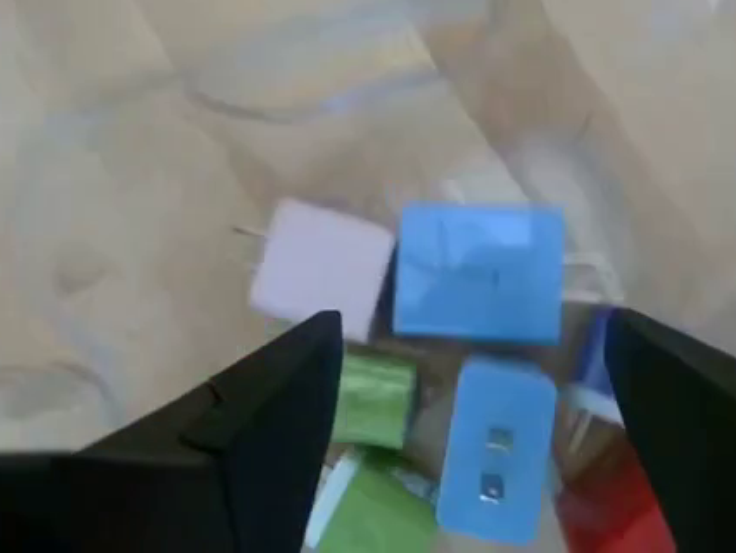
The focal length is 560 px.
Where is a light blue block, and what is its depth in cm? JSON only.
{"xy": [505, 406], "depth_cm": 14.5}
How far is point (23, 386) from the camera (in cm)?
22.3
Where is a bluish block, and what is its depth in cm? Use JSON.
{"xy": [482, 251], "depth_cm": 17.7}
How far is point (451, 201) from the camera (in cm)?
21.0
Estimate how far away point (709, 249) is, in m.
0.199
